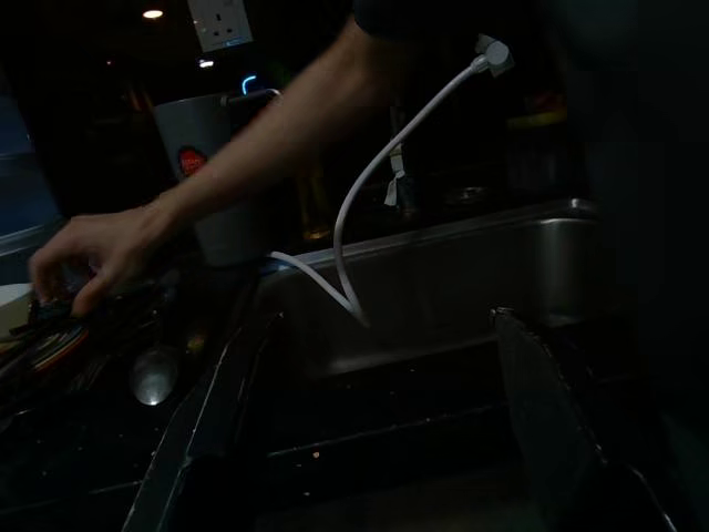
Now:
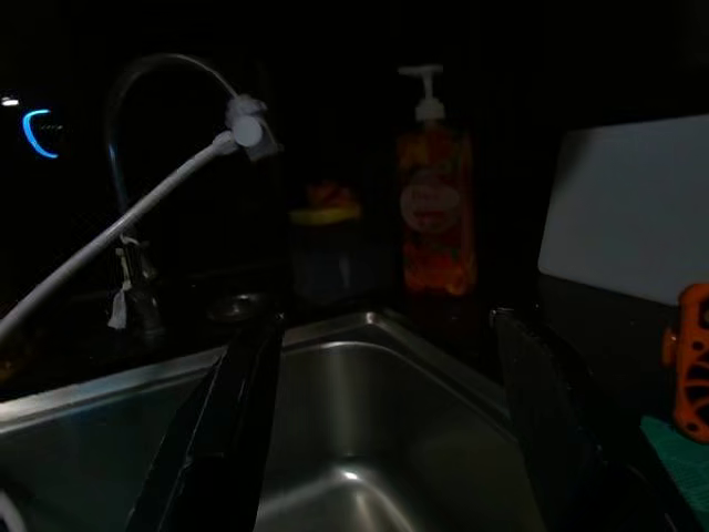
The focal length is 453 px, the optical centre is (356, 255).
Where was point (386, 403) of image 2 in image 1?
[590, 262]
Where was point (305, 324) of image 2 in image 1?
[521, 206]
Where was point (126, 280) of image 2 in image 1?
[400, 171]
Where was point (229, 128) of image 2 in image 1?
[482, 52]
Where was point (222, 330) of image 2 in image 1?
[458, 210]
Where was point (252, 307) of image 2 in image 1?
[477, 195]
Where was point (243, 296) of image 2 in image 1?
[469, 188]
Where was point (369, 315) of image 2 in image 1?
[574, 201]
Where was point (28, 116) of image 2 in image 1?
hidden
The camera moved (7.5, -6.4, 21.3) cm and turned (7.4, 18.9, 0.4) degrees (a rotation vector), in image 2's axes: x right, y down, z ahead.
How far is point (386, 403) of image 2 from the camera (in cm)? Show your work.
Same point in image 1: (590, 262)
Lens distortion: small
Without the rotation = (590, 262) rotated by (-7.4, -18.9, -0.4) degrees = (424, 317)
Shift in y = 317 - 403 = -86 px
Pixels from centre = 317 - 255 = 62 px
Depth = (focal length * move down - pixels from centre * move ahead) / shift = (453 * (-6.4) - 62 * 21.3) / (-86) = (-2899.2 - 1320.6) / (-86) = -4219.8 / (-86) = 49.1 cm
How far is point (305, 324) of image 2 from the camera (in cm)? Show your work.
Same point in image 1: (521, 206)
Lens distortion: small
Without the rotation = (521, 206) rotated by (-7.4, -18.9, -0.4) degrees = (364, 266)
Shift in x = 364 - 305 = 59 px
Pixels from centre = 364 - 356 = 8 px
Depth = (focal length * move right - pixels from centre * move ahead) / shift = (453 * 7.5 - 8 * 21.3) / 59 = (3397.5 - 170.4) / 59 = 3227.1 / 59 = 54.7 cm
